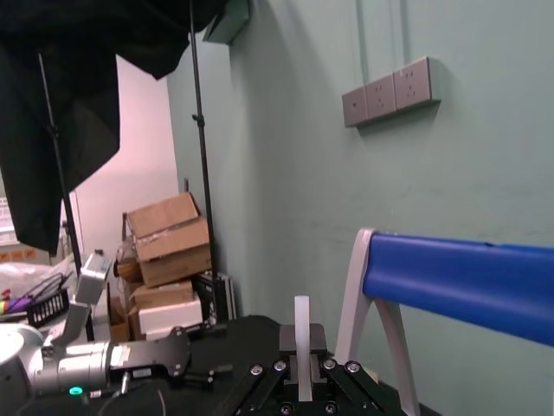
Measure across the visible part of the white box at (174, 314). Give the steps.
True size ≈ 29.7 cm
Opposite edges: (140, 323), (201, 308)
Size in the image = √((201 − 140)² + (323 − 308)²) = 63 px
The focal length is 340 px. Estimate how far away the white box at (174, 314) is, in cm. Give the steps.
Distance = focal length × true size / size in the image = 340 × 29.7 / 63 = 160.3 cm
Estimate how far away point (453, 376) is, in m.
0.753
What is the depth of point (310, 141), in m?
1.100
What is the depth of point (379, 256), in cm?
37.1
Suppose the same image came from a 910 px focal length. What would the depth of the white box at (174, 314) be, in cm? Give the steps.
Distance = focal length × true size / size in the image = 910 × 29.7 / 63 = 429.0 cm
